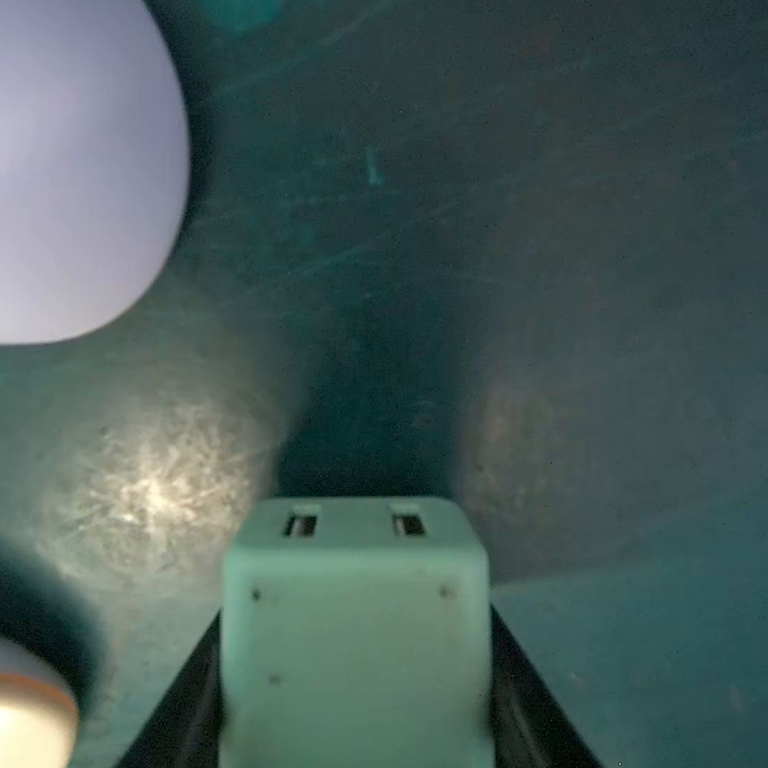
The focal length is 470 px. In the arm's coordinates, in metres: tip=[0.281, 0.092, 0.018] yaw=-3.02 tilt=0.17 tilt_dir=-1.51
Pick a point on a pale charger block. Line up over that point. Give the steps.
Pale charger block: at (354, 670)
Spot straight below the gripper: (347, 642)
Error right in the picture ≈ 0.001 m
Error up in the picture ≈ 0.014 m, after correcting for the viewing angle (in raw pixels, the point is below the landing spot)
Picture right, in the arm's axes = (cos(yaw), sin(yaw)) = (cos(-3.02), sin(-3.02)) = (-0.993, -0.121)
Picture up, in the arm's axes = (-sin(yaw), cos(yaw)) = (0.121, -0.993)
Move = error right × picture right + error up × picture up = 0.001 × (-0.993, -0.121) + 0.014 × (0.121, -0.993) = (0.001, -0.014) m
New position = tip + move = (0.281, 0.092) + (0.001, -0.014) = (0.282, 0.078) m
Length of the move = √(0.001² + (-0.014)²) = 0.014 m
Already lined up (within 0.02 m)? 0.014 < 0.02, so yes
